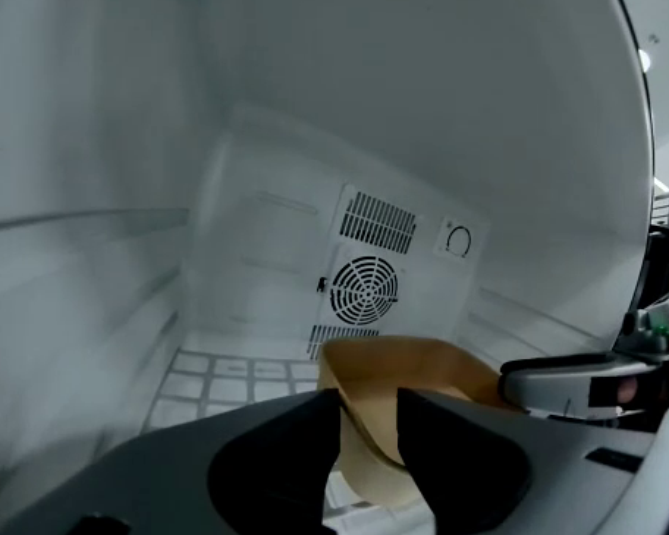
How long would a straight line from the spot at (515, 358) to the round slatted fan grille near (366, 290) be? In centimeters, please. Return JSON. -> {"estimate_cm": 20.7}
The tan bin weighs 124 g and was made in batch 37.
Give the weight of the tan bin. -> 124 g
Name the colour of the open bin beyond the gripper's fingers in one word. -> Tan
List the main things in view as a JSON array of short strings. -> ["tan bin", "round fan grille", "slatted vents", "white grid shelf", "white interior walls", "black gripper fingers"]
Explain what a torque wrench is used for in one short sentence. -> A torque wrench is used to tighten bolts or nuts to a specific torque.
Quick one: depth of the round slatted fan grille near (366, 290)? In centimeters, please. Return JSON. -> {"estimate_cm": 23.0}
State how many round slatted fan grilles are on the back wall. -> There is one round slatted fan grille on the back wall.
